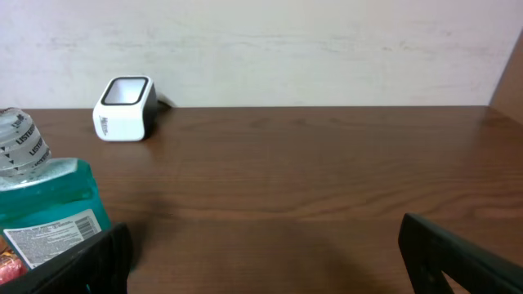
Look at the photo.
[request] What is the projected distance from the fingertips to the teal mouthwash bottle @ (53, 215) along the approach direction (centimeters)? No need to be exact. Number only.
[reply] 8
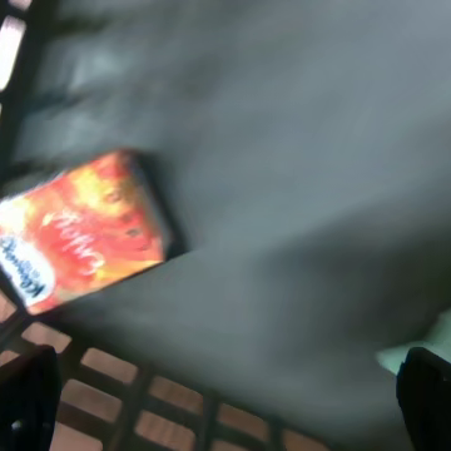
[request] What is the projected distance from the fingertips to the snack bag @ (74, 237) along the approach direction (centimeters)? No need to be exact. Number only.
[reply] 9
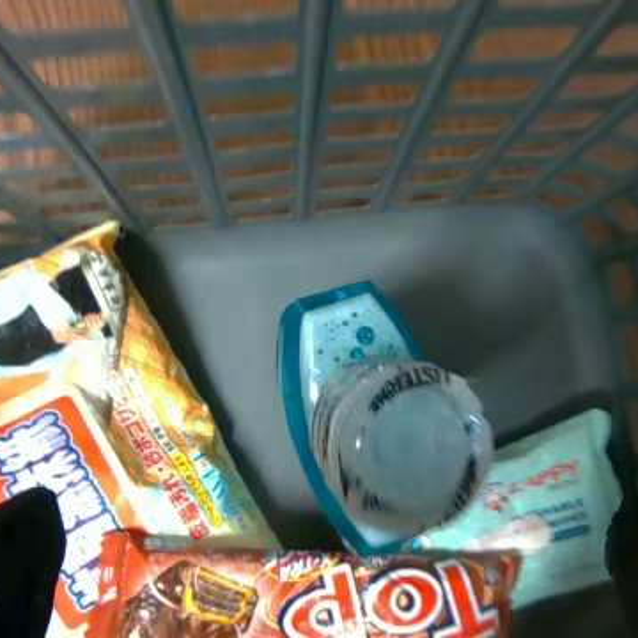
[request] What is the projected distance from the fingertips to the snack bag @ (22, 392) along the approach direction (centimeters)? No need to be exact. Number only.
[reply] 12
